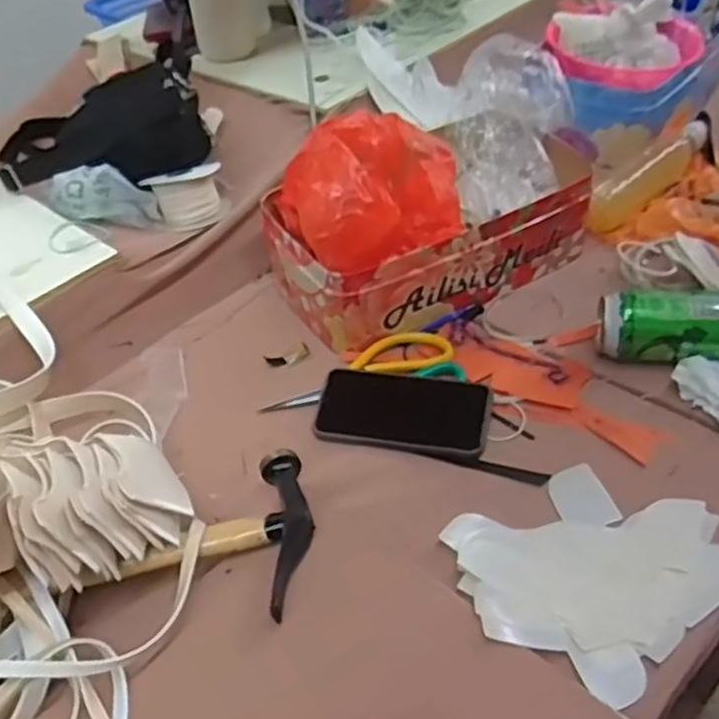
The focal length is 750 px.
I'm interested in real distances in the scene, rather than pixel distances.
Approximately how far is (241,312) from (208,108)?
31.8cm

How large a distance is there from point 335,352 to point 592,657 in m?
0.38

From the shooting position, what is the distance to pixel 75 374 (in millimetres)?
733

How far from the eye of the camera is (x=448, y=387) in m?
0.68

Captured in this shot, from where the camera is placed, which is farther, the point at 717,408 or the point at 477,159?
the point at 477,159

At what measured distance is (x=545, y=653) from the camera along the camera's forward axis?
1.628ft

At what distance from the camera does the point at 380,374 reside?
71.2 cm

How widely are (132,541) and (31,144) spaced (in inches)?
25.33

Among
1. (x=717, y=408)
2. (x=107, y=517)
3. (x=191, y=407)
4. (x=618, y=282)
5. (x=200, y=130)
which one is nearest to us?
(x=107, y=517)

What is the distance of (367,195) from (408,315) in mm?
126

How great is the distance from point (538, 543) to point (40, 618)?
0.37 meters

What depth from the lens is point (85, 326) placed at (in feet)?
2.44

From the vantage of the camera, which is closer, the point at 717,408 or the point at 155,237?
the point at 717,408

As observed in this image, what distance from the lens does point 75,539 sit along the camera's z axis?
18.98 inches

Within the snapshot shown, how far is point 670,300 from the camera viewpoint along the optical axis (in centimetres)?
67.8

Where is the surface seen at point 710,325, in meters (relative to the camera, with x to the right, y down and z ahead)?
(0.304, -0.027, 0.668)

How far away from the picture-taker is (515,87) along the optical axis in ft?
2.88

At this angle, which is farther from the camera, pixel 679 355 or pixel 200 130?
pixel 200 130

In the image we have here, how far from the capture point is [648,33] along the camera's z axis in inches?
39.31

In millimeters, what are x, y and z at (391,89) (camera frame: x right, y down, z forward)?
(38, -327, 973)

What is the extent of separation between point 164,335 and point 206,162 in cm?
21.7

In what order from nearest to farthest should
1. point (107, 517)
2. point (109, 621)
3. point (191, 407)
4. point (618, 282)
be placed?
point (107, 517), point (109, 621), point (191, 407), point (618, 282)

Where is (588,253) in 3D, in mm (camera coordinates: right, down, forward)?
(248, -111, 841)
